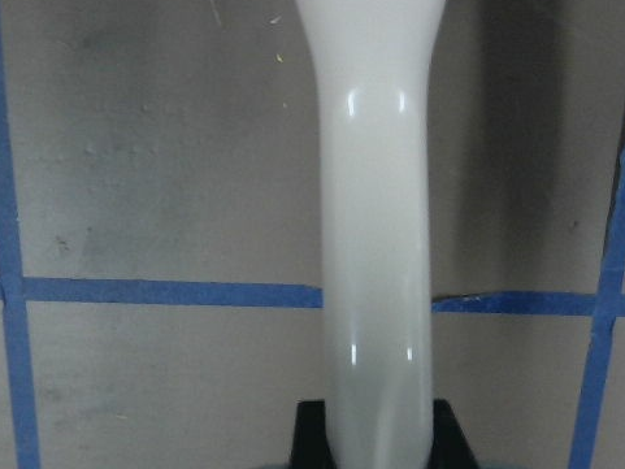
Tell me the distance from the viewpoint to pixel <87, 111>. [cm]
That's 22.3 cm.
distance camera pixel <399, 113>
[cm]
Roughly 11.8 cm.
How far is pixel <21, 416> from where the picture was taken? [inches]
10.2 in, roughly.
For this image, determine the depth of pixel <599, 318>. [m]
Pixel <599, 318> sits about 0.243 m away.
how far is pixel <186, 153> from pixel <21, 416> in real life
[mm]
approx 135 mm
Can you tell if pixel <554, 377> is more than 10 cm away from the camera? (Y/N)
Y
